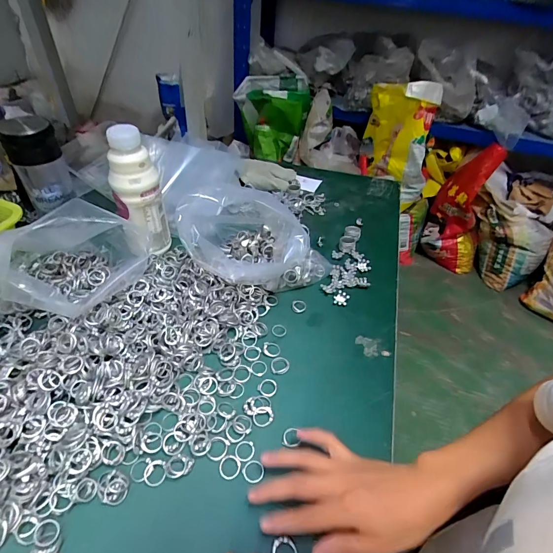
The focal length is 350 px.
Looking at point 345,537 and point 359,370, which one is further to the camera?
point 359,370

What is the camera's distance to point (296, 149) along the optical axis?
1.70 m

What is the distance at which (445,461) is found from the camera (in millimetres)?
312

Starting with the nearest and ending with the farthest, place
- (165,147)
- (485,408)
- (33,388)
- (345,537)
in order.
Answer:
1. (345,537)
2. (33,388)
3. (165,147)
4. (485,408)

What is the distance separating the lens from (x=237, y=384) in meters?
0.41

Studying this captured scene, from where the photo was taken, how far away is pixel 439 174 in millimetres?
1701

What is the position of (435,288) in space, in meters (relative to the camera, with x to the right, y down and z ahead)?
(0.746, 0.054, 1.656)

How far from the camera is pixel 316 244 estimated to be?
61.9 cm

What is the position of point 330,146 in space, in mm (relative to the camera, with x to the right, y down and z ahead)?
(261, -629, 1714)

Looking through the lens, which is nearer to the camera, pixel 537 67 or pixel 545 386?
pixel 545 386

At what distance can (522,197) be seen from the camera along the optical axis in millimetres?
1595

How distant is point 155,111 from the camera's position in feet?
7.56

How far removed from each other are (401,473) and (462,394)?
106.4cm

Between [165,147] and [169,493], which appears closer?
[169,493]

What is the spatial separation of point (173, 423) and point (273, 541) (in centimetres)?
15.0

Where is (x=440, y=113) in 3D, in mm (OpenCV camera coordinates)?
(705, -701, 1518)

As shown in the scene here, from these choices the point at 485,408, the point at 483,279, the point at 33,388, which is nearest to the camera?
the point at 33,388

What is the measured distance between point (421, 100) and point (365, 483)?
1.48 m

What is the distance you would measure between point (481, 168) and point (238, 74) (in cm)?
121.6

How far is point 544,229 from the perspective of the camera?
1.57m

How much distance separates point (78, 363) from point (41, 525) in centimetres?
14.6

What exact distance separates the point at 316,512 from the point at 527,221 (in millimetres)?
1718

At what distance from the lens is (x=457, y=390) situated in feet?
4.06
